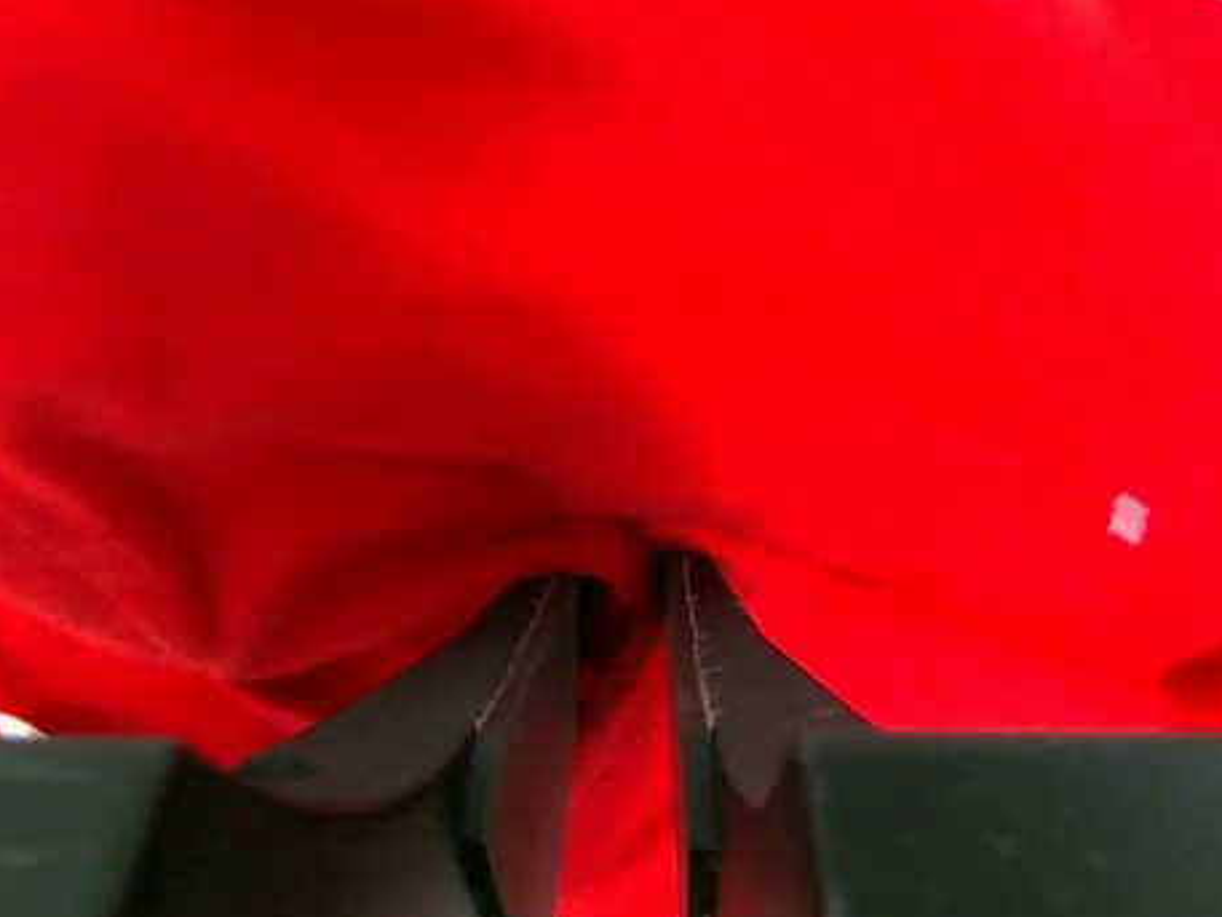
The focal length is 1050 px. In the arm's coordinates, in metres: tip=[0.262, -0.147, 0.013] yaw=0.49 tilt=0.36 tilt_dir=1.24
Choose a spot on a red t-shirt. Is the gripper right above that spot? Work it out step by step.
Red t-shirt: at (362, 231)
Where the gripper would land: (609, 537)
Error right in the picture ~ -0.027 m
Error up in the picture ~ 0.052 m
Picture right, in the arm's axes = (cos(yaw), sin(yaw)) = (cos(0.49), sin(0.49)) = (0.882, 0.471)
Picture up, in the arm's axes = (-sin(yaw), cos(yaw)) = (-0.471, 0.882)
Move = error right * picture right + error up * picture up = -0.027 * (0.882, 0.471) + 0.052 * (-0.471, 0.882) = (-0.048, 0.033) m
New position = tip + move = (0.262, -0.147) + (-0.048, 0.033) = (0.214, -0.114) m
Distance to move = sqrt((-0.048)**2 + 0.033**2) = 0.058 m
Lined up (within 0.02 m)? 0.058 >= 0.02, so no
